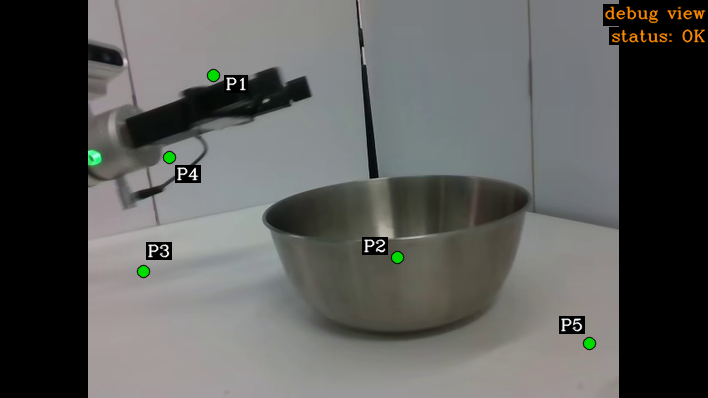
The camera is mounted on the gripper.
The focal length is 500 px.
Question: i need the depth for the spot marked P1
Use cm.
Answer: approx. 82.1 cm

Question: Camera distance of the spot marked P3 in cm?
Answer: approx. 59.8 cm

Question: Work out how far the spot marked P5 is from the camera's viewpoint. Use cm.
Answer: approx. 35.3 cm

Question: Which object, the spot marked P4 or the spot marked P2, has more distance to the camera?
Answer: the spot marked P4

